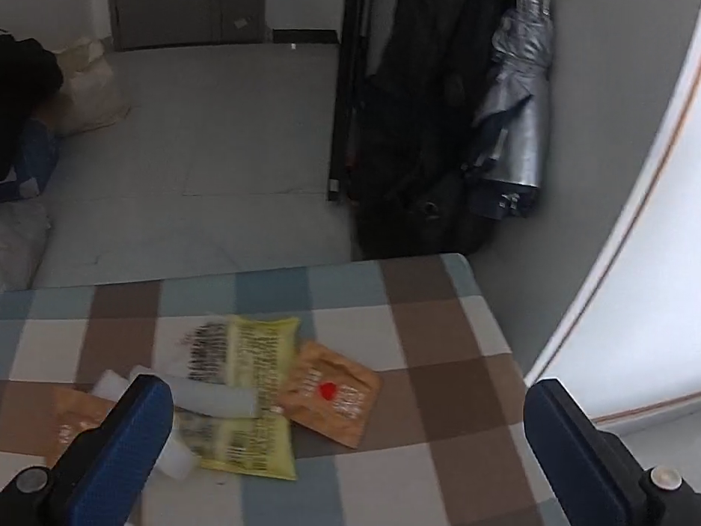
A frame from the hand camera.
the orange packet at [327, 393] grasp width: 6 centimeters.
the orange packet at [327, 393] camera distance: 31 centimeters.
